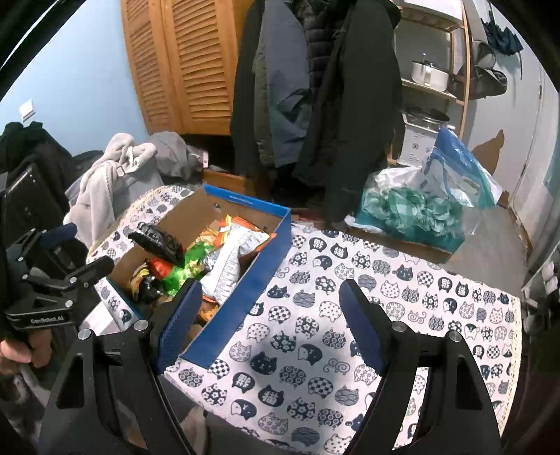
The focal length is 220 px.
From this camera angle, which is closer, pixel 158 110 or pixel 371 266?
pixel 371 266

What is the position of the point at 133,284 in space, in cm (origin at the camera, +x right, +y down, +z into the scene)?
(-22.9, 9.7, 29.9)

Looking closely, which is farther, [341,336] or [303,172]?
[303,172]

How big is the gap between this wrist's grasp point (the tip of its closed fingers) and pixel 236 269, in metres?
0.177

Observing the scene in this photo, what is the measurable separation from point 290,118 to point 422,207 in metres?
0.464

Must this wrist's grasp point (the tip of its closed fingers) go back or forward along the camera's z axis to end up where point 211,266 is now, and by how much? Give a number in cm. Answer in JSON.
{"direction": "forward", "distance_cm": 19.7}

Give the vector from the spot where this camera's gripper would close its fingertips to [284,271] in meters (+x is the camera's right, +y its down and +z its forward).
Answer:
(0.026, 0.052, 0.290)

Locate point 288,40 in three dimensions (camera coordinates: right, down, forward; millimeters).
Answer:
(51, -549, 461)

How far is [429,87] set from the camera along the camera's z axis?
1.510 ft

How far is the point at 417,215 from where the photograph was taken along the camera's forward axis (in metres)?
0.444

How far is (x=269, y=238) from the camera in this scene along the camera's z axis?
318mm

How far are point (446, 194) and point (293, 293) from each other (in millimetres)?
437

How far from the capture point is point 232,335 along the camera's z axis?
1.090 feet

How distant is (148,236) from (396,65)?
758 mm

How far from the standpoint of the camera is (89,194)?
44.0 cm

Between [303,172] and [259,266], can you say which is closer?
[259,266]

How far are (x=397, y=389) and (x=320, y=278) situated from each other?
34.9cm

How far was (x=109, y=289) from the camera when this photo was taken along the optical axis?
393mm

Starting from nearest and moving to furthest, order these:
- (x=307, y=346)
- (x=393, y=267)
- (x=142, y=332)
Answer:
(x=142, y=332) → (x=307, y=346) → (x=393, y=267)

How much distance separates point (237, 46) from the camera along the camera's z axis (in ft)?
1.720

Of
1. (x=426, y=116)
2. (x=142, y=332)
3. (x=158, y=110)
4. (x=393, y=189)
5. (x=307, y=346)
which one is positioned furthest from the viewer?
(x=158, y=110)

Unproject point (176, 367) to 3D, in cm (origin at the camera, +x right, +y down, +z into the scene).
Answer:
(-15.8, 23.6, 28.0)

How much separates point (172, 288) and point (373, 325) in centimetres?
34.3

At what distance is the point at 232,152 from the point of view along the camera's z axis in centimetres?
104.0

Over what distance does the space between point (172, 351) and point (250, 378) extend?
0.261 m

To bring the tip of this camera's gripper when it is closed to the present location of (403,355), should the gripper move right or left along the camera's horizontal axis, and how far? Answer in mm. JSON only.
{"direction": "right", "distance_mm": 45}

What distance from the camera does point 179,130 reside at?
3.020 feet
